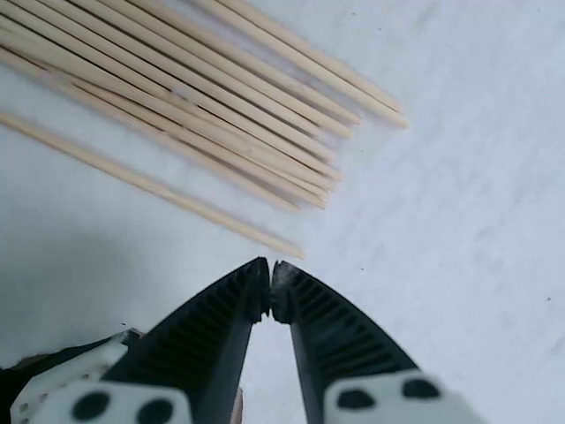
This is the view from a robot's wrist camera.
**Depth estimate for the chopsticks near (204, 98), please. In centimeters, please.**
19.6 cm from the camera.

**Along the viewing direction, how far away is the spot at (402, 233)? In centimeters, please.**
Approximately 22.7 cm.

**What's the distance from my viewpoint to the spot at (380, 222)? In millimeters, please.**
Looks like 224 mm.

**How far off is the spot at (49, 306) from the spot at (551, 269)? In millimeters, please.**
Around 289 mm.

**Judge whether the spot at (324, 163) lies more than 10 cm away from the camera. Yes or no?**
Yes

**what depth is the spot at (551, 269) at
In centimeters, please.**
It's 24.5 cm away.

